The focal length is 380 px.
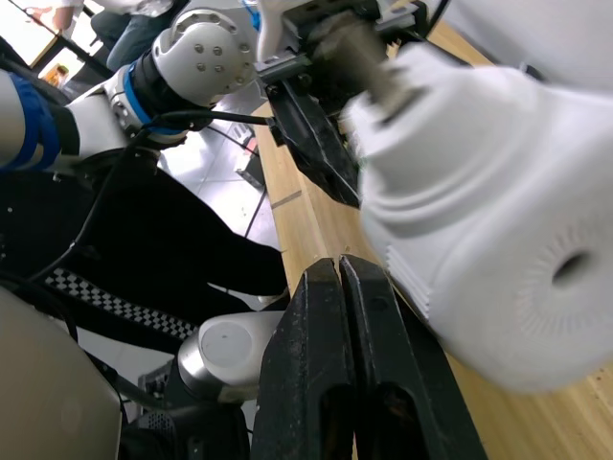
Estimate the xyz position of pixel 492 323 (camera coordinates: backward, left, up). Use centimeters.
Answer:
(-6.2, -3.1, -1.6)

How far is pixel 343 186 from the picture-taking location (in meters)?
0.110

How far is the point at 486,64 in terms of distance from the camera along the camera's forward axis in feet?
1.221

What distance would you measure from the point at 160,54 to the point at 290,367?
239 millimetres

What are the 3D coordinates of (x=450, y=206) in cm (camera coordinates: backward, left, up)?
(-6.1, -2.3, 0.4)

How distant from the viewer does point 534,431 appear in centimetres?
22.8

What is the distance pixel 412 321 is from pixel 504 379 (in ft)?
0.061

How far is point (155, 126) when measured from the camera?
0.889 feet

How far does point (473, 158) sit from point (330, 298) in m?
0.036

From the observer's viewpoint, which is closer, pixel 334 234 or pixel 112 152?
pixel 112 152

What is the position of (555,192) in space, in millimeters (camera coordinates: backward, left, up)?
(-59, -39, 6)

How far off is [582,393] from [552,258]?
0.227 metres

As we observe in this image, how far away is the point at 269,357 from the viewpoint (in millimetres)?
65

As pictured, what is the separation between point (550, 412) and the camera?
8.99 inches

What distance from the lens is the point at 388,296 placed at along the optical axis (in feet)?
0.231

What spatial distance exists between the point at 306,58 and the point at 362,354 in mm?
121

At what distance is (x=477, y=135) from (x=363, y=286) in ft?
0.112

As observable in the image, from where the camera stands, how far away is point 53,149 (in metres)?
0.266

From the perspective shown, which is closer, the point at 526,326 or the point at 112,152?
the point at 526,326

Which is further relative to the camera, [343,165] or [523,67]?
[523,67]

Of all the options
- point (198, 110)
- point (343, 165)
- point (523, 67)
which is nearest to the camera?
point (343, 165)

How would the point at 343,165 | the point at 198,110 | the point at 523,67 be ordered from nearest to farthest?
the point at 343,165
the point at 198,110
the point at 523,67

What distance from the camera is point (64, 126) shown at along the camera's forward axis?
26.8 cm
